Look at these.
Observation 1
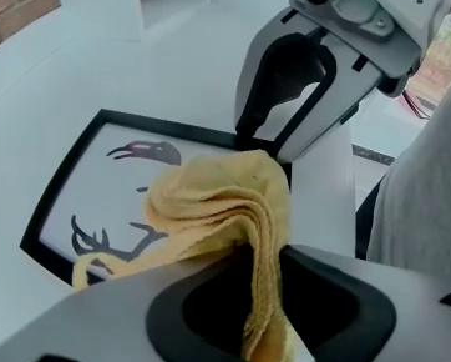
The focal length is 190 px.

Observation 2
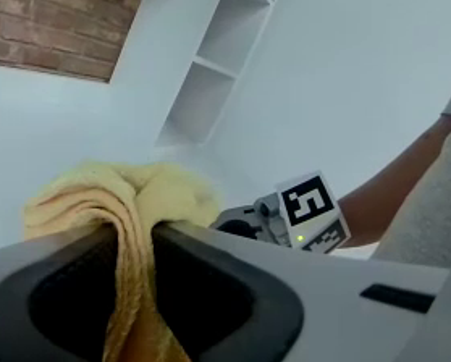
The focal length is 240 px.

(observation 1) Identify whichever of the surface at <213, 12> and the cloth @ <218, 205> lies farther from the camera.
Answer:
The surface at <213, 12>.
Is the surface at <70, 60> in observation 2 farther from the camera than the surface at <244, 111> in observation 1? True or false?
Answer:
True.
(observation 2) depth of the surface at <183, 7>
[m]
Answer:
0.456 metres.
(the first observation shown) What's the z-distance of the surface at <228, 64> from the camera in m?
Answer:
0.244 metres.
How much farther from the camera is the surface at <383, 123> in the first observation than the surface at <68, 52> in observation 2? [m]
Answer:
0.350 metres.
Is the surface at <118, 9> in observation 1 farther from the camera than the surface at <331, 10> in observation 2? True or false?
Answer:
False.
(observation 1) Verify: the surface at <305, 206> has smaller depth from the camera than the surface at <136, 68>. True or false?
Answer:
True.
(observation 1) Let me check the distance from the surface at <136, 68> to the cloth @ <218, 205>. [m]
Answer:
0.255 metres.
